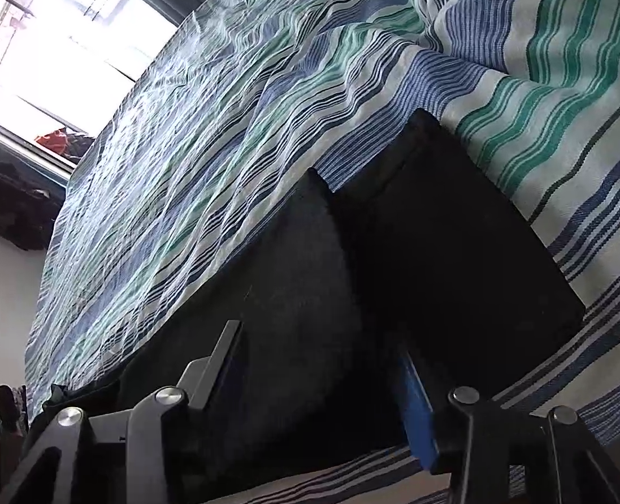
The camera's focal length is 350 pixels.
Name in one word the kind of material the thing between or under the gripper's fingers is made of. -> Fabric
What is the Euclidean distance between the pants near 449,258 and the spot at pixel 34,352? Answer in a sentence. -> As the crow flies, the pants near 449,258 to the spot at pixel 34,352 is 1252 mm.
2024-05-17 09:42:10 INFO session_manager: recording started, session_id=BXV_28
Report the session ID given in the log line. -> The session ID is BXV_28.
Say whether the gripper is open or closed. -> It is open
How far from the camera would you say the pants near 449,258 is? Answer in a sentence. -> The camera depth at the pants near 449,258 is 128 mm.
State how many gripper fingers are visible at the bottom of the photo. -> Two fingers
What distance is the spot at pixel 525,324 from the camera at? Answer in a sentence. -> The depth of the spot at pixel 525,324 is 103 mm.
